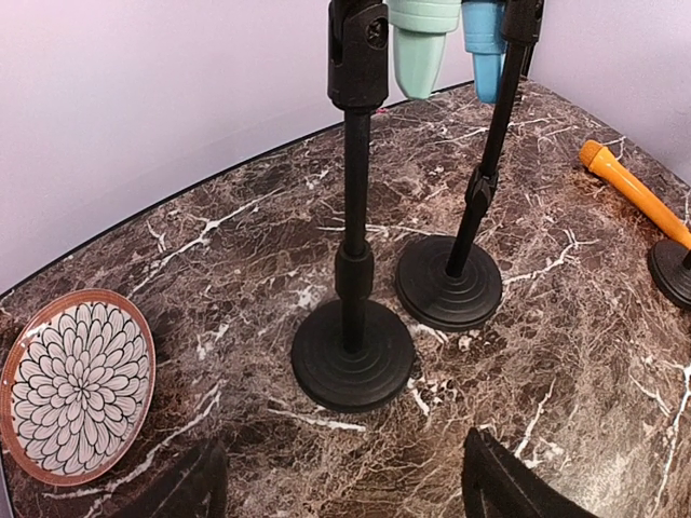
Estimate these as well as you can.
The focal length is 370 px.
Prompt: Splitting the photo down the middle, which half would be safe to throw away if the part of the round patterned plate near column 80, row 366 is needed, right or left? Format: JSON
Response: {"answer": "right"}

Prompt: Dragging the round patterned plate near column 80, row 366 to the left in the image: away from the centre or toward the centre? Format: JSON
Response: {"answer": "away from the centre"}

